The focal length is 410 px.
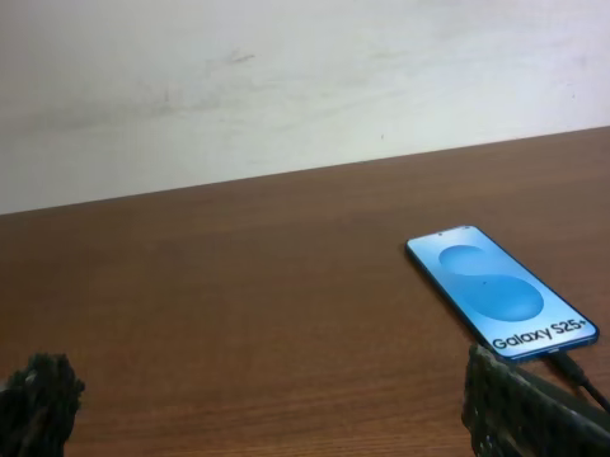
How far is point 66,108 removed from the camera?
1.806ft

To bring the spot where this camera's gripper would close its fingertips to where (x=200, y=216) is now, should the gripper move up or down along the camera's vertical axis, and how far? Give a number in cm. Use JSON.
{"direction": "up", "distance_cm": 5.0}

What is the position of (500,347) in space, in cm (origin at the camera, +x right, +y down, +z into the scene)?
(13.4, 8.2, 29.6)

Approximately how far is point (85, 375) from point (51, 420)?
0.904 ft

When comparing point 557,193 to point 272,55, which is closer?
point 557,193

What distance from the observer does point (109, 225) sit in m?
0.539

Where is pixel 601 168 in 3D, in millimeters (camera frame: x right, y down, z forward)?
(348, -71, 512)

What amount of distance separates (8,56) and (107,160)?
0.179 meters

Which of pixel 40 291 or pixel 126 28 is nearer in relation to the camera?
pixel 40 291

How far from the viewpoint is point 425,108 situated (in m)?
0.590

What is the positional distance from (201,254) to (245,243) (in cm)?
5.1

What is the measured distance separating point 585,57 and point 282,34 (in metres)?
0.400

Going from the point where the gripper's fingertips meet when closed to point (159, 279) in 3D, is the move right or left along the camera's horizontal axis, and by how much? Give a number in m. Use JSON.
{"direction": "left", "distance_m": 0.143}

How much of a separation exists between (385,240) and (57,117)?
48.0cm

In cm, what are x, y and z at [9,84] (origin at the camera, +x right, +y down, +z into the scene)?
(-40.3, -19.7, 52.8)

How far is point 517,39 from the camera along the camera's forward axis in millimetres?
553

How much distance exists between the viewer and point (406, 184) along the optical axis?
0.536m

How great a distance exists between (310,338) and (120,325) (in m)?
0.177

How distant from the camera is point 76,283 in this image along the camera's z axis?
0.428 meters

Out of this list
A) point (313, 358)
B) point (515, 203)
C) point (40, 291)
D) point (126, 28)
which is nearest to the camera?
point (313, 358)

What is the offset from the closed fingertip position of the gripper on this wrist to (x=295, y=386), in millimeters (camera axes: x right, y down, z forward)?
(1, 77, 194)

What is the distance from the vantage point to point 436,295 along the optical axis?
0.355 metres

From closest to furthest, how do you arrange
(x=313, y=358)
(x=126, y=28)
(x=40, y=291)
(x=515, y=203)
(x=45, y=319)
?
(x=313, y=358) → (x=45, y=319) → (x=40, y=291) → (x=515, y=203) → (x=126, y=28)

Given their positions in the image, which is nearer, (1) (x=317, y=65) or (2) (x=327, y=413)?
(2) (x=327, y=413)

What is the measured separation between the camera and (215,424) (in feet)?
0.881

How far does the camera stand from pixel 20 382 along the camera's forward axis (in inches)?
2.82

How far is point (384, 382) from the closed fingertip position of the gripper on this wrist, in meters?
0.212
